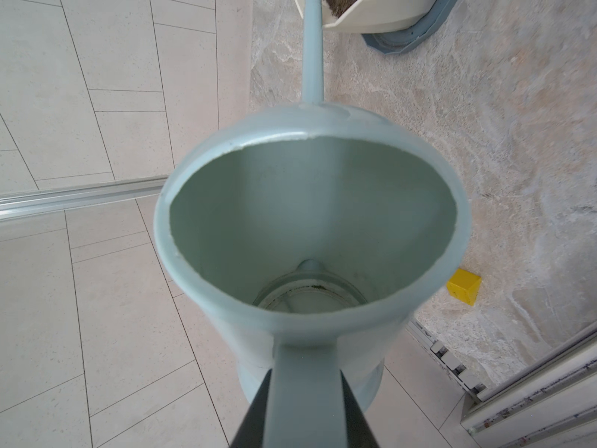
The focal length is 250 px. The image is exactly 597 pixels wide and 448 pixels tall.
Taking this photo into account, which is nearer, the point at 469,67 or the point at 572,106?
the point at 572,106

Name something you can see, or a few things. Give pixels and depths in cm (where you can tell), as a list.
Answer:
- pale blue watering can (309, 128)
- small yellow block (462, 287): 29.0 cm
- long spout (311, 50)

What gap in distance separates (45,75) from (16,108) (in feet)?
0.239

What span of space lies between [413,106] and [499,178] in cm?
12.9

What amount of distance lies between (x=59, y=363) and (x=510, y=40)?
624 mm

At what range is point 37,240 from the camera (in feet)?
1.554

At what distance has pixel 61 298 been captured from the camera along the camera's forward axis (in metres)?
0.404

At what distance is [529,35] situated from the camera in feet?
0.736

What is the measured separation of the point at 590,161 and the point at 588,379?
0.635ft

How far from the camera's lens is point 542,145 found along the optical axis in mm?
230

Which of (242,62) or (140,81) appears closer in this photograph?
(140,81)

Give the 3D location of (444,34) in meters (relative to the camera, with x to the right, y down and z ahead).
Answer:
(0.160, -0.193, 0.276)

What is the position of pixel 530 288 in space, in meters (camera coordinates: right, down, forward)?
(0.250, 0.065, 0.256)

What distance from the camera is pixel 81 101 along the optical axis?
1.626ft

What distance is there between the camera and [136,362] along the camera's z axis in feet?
1.150

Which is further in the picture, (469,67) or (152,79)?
(152,79)

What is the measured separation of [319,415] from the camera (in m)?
0.048

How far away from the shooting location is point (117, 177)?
0.589 meters
